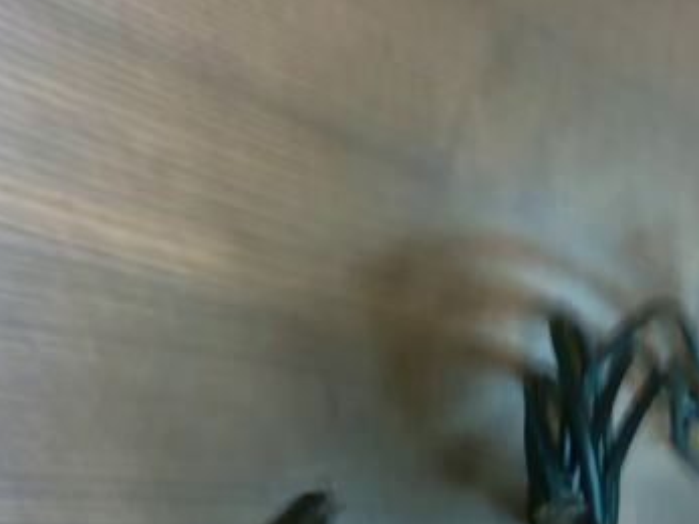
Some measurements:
[request] In this picture, how far from the camera is the spot at (504, 218), in cm? Round it. Reply in plain English.
[reply] It's 21 cm away.
[request] Measure how far the spot at (413, 369) and the spot at (270, 156) are from each other. Measure in cm. Round it. Reply in plain English.
[reply] I get 8 cm.
[request] Camera-to-spot at (355, 186) range, in cm? Round it. Reply in plain English.
[reply] 19 cm.
[request] What's the depth of the spot at (270, 156) in this frame, in cm? Round it. Reply in plain English.
[reply] Roughly 18 cm.
[request] distance camera the spot at (325, 363)
Measure in cm. Round it. Reply in plain English.
[reply] Looks like 20 cm.
